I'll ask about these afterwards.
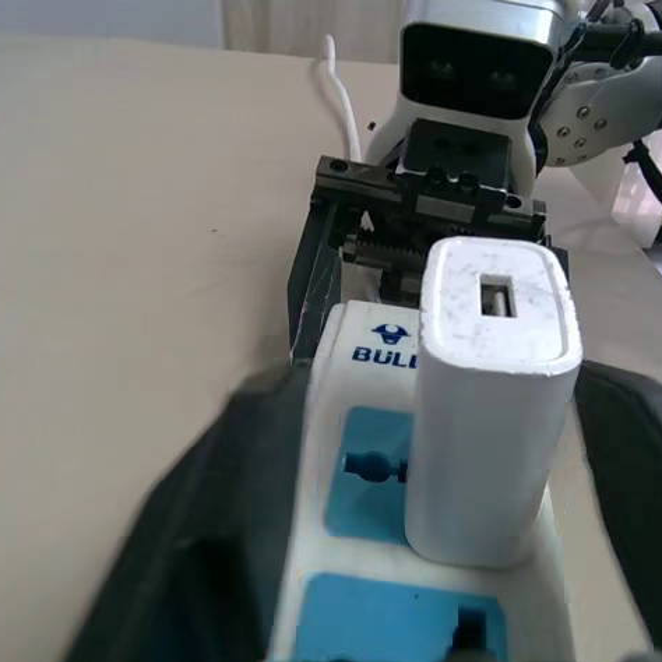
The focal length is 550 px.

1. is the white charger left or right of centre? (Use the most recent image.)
right
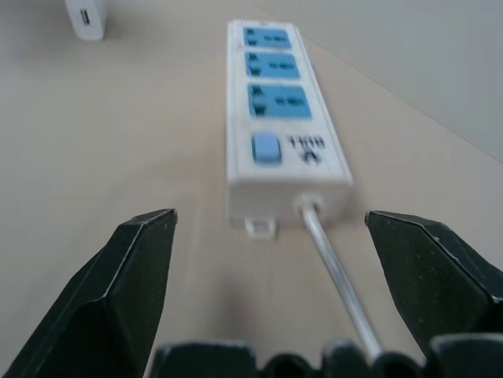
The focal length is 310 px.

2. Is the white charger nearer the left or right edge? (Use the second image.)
left
